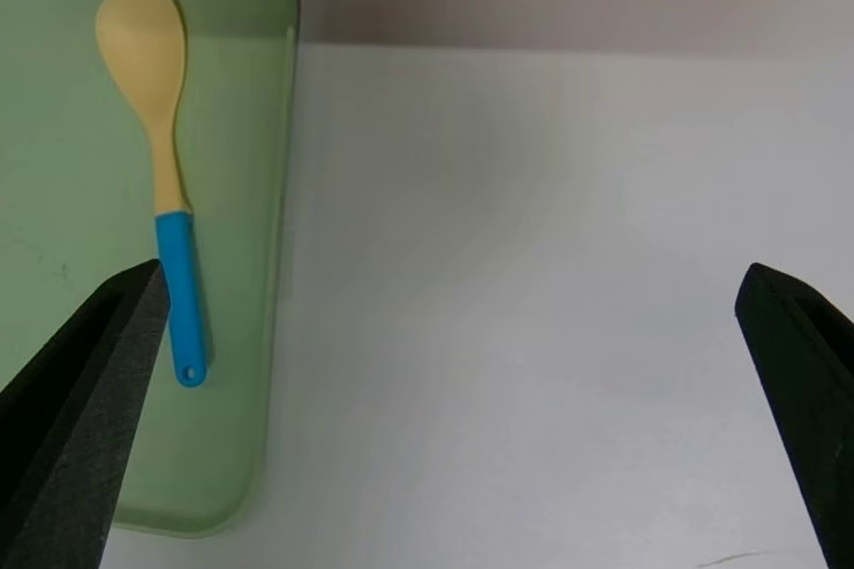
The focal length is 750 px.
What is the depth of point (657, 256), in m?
0.31
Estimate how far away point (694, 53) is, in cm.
30.4
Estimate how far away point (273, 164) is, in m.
0.33
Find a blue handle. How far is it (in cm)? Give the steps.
Pixel: (172, 222)
Edge pixels: (172, 212), (191, 386)
Span in the image = √((191 − 172)² + (386 − 212)²) = 175 px
Actual span ≈ 7.7 cm
Distance = focal length × actual span ÷ span in the image = 750 × 7.7 ÷ 175 = 33.0 cm
